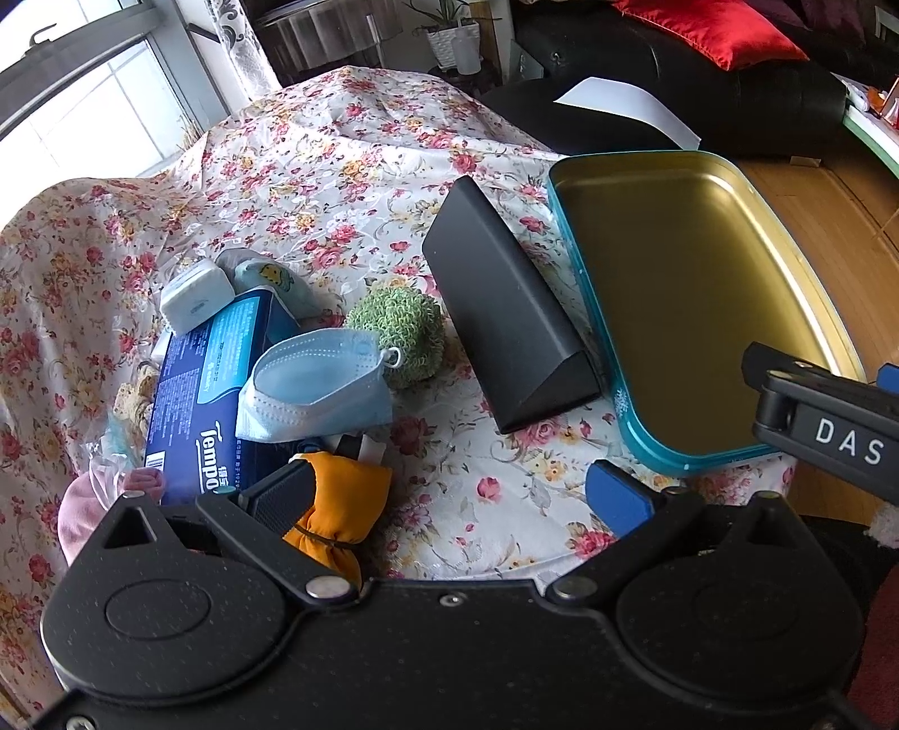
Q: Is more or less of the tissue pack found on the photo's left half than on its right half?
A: more
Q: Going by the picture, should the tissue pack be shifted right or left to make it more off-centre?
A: left
